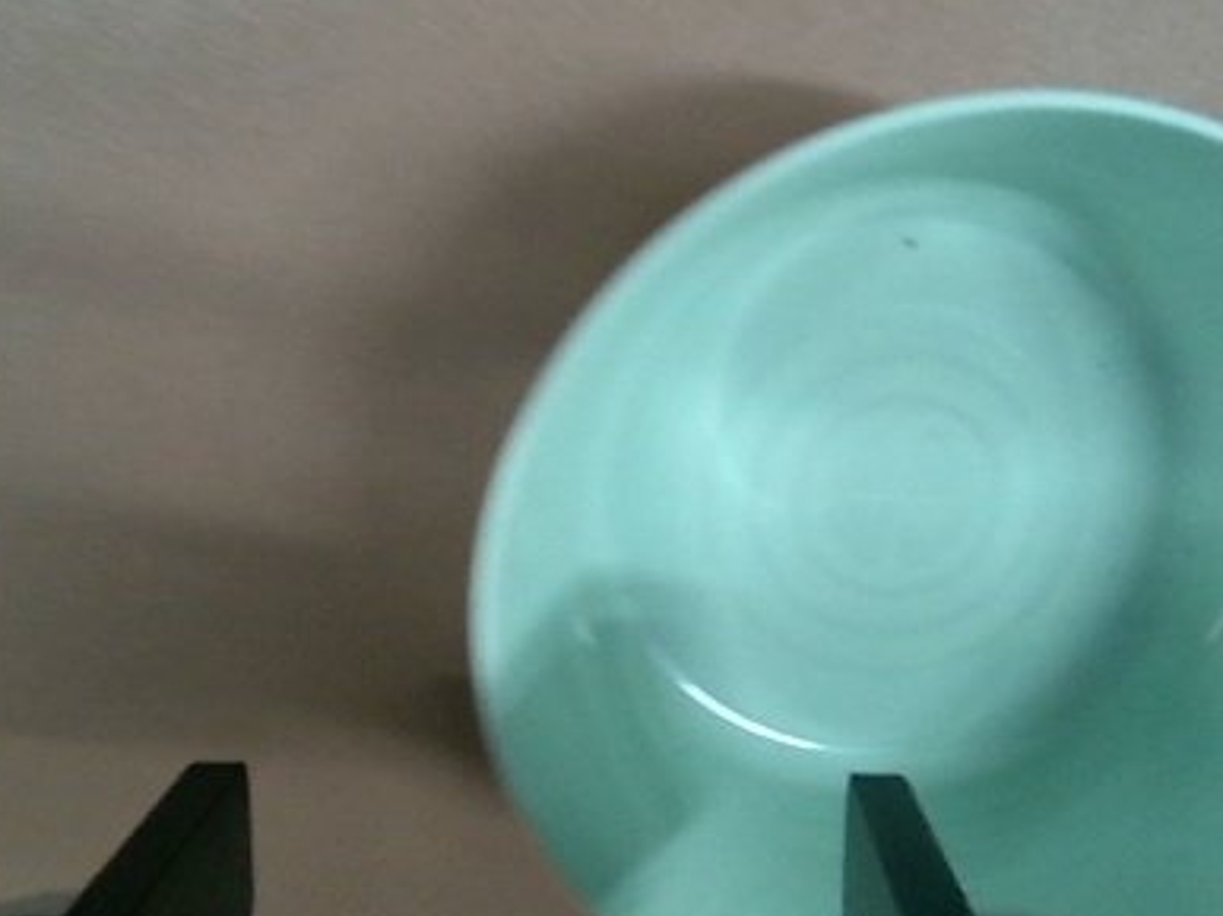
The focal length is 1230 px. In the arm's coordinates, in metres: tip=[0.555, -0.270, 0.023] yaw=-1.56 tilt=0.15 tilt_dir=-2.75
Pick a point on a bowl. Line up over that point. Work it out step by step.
Bowl: pixel (1028, 458)
Where the gripper would land: (548, 751)
Gap right in the picture ≈ 0.073 m
Gap up in the picture ≈ 0.046 m
Picture right, in the arm's axes = (cos(yaw), sin(yaw)) = (cos(-1.56), sin(-1.56)) = (0.011, -1.000)
Picture up, in the arm's axes = (-sin(yaw), cos(yaw)) = (1.000, 0.011)
Move = gap right * picture right + gap up * picture up = 0.073 * (0.011, -1.000) + 0.046 * (1.000, 0.011) = (0.047, -0.072) m
Target = tip + move = (0.555, -0.270) + (0.047, -0.072) = (0.602, -0.342) m
Distance to move = sqrt(0.047^2 + (-0.072)^2) = 0.086 m
Lined up to begin with (within 0.02 m)? 0.086 >= 0.02, so no
